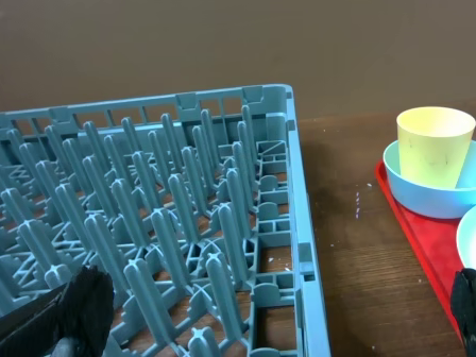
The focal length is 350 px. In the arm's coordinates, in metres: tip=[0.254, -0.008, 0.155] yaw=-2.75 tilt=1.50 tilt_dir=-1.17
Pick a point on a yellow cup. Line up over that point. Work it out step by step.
Yellow cup: pixel (439, 143)
Where the gripper would land: below the picture
Gap right in the picture ≈ 0.143 m
Gap up in the picture ≈ 0.234 m
Picture right, in the arm's axes = (cos(yaw), sin(yaw)) = (cos(-2.75), sin(-2.75)) = (-0.924, -0.382)
Picture up, in the arm's axes = (-sin(yaw), cos(yaw)) = (0.382, -0.924)
Move = gap right × picture right + gap up × picture up = 0.143 × (-0.924, -0.382) + 0.234 × (0.382, -0.924) = (-0.043, -0.271) m
Target = tip + move = (0.254, -0.008) + (-0.043, -0.271) = (0.211, -0.279) m
Length of the move = √((-0.043)² + (-0.271)²) = 0.274 m
Already lined up (within 0.02 m)? 0.274 ≥ 0.02, so no
